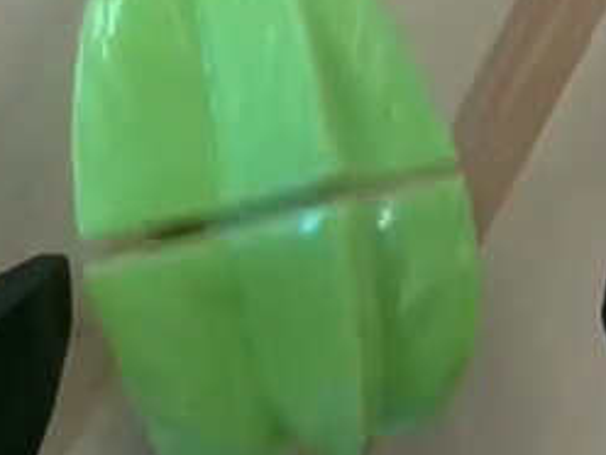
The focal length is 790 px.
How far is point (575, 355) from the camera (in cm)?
14.1
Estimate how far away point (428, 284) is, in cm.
10.0
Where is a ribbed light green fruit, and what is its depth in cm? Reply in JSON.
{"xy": [265, 143], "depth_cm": 9.5}
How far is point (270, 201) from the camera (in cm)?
9.6
